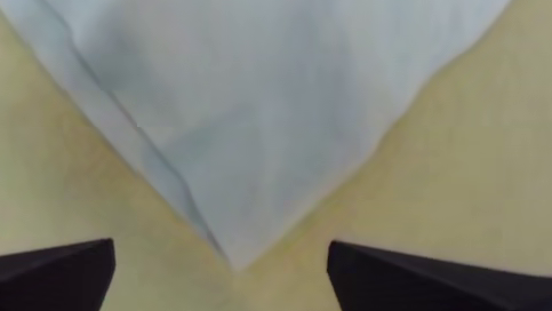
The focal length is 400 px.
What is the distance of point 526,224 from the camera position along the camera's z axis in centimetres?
22.1

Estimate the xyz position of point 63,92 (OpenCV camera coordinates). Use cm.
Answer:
(-8.0, -2.4, 13.3)

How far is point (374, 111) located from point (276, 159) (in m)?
0.050

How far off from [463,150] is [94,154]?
17.7cm

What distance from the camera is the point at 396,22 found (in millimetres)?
169

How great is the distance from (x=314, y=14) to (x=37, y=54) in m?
0.113

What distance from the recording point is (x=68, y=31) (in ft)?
0.425

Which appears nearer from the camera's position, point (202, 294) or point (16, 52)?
point (16, 52)

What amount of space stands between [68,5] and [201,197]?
0.094m

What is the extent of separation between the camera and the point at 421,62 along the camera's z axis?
6.93 inches

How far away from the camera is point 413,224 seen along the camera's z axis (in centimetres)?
18.9

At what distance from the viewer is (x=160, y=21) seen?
0.140 meters

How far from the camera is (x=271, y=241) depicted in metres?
0.167

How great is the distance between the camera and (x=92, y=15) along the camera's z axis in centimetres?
13.1

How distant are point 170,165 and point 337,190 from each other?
7.3cm

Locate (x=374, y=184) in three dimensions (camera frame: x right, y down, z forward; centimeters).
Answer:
(4.6, 1.3, 17.8)

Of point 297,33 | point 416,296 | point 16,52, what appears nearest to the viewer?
point 416,296

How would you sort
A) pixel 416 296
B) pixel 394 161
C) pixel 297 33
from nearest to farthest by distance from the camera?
pixel 416 296
pixel 297 33
pixel 394 161

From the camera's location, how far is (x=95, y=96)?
0.450ft

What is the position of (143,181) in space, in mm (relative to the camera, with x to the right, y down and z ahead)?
(-52, 10, 148)

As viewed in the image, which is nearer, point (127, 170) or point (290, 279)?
point (127, 170)

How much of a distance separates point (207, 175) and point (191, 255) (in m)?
0.035

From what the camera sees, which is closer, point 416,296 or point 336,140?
point 416,296
